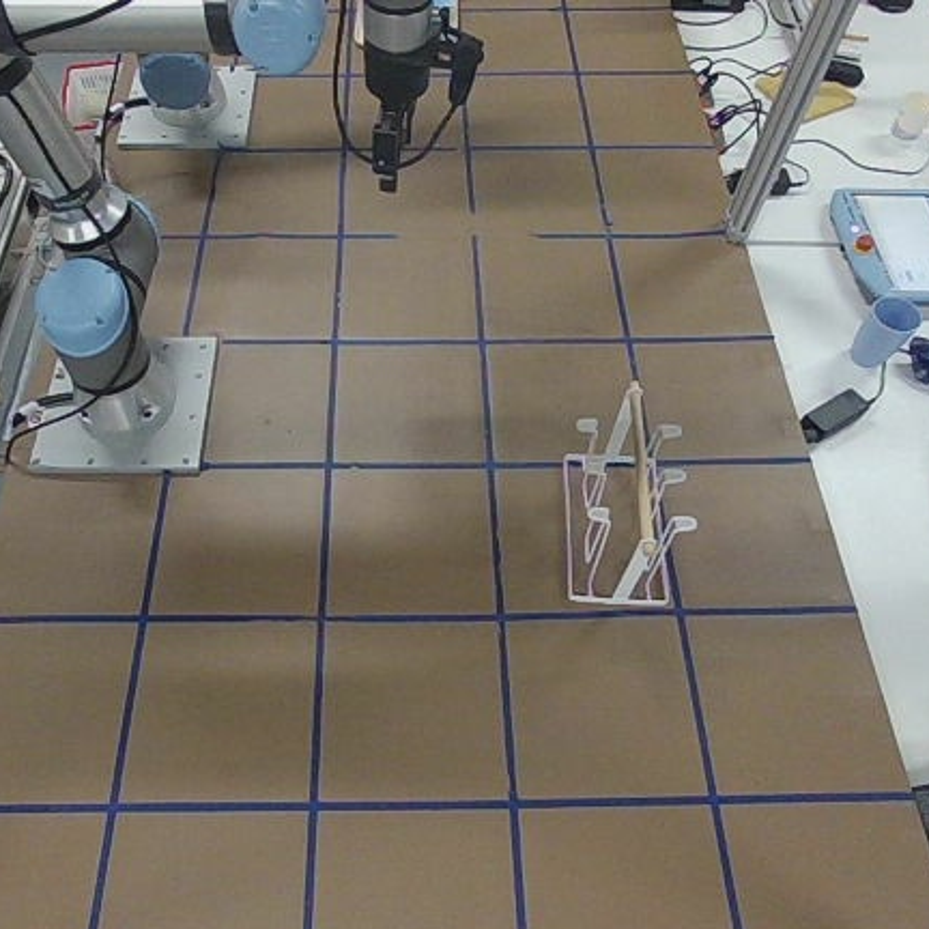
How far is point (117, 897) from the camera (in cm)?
89.6
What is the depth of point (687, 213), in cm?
144.3
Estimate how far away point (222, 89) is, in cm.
158.3
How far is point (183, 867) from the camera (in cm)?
91.3
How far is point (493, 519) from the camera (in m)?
1.13
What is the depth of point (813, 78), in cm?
113.3
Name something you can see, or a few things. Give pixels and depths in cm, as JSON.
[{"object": "white wire cup rack", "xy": [618, 534], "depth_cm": 111.8}, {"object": "blue cup on desk", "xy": [893, 321], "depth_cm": 131.2}, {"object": "black power adapter", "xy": [850, 405], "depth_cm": 129.9}, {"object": "aluminium frame post", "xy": [824, 44], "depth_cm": 109.7}]
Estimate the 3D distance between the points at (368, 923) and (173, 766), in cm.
29.6
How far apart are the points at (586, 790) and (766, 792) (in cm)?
21.5
